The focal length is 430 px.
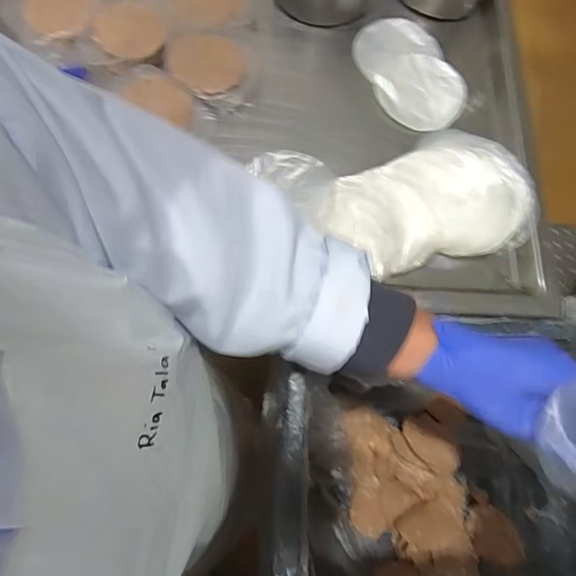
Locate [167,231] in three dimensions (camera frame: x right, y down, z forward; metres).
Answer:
(-0.074, -0.034, 0.265)

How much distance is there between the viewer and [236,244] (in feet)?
0.919

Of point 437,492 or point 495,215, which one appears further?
point 437,492

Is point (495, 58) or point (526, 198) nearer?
point (526, 198)

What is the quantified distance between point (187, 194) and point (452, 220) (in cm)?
34.3

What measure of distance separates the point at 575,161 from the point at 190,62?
6.424 feet

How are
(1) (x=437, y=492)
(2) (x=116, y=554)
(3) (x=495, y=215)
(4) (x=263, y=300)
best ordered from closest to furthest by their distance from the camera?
(2) (x=116, y=554) < (4) (x=263, y=300) < (3) (x=495, y=215) < (1) (x=437, y=492)

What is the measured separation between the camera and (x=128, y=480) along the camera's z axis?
8.58 inches

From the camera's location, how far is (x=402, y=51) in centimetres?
60.2

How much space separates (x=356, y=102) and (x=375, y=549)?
61.8 cm

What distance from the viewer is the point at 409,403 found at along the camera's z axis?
65.5 centimetres

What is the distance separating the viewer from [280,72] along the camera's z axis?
58.1 cm

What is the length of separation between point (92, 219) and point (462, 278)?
42.8cm

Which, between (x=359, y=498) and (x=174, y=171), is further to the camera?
(x=359, y=498)

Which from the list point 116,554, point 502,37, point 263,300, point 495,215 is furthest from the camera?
point 502,37

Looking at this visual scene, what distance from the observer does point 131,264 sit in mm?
249

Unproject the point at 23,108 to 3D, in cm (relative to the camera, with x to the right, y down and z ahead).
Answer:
(-11.4, -7.7, 18.6)

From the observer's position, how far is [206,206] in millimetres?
260

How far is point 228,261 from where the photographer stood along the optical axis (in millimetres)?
286

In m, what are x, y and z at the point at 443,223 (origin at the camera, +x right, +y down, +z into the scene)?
(0.179, -0.074, 0.489)

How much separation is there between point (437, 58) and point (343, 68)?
135mm

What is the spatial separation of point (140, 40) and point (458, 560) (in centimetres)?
76.4

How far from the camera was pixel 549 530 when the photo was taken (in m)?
0.623
